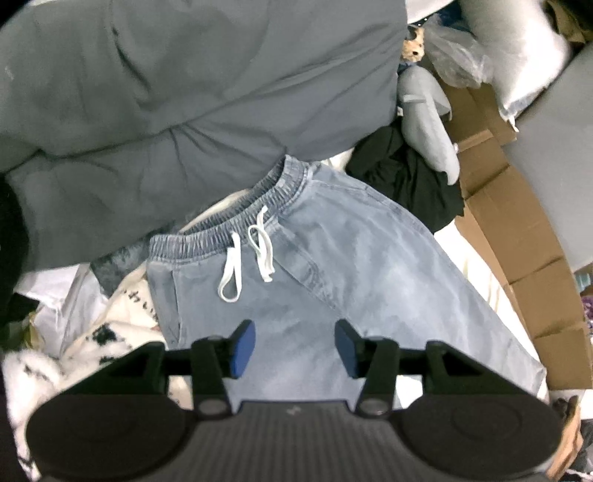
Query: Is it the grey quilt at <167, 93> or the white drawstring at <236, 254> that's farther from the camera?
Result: The white drawstring
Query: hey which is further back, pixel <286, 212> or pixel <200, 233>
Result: Pixel <286, 212>
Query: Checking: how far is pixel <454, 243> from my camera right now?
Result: 58.4cm
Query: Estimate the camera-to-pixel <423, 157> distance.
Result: 52.3cm
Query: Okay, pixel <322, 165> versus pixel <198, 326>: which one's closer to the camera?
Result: Pixel <198, 326>
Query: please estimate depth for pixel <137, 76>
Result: 19.9cm
